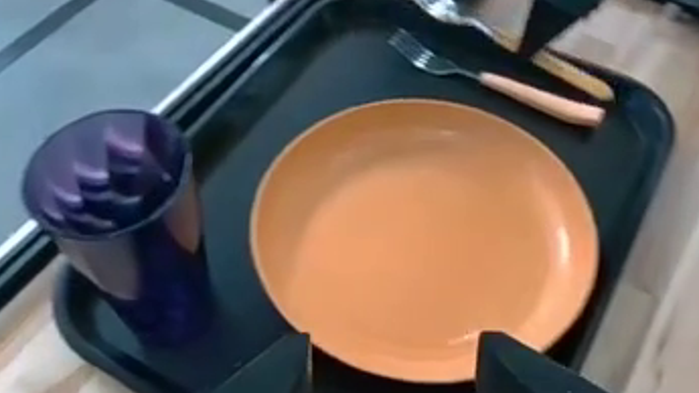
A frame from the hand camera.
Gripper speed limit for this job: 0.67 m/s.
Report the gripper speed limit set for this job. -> The gripper speed limit is 0.67 m/s.
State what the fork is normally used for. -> A fork is normally used for picking up and eating food.
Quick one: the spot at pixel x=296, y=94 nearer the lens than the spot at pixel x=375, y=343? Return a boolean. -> False
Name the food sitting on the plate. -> There is no food on the plate; it is empty.
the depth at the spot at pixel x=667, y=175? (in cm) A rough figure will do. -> 57
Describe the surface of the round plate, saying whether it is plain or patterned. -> plain and smooth
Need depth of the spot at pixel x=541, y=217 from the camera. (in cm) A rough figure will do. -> 51
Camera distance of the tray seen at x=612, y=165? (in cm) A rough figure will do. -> 57
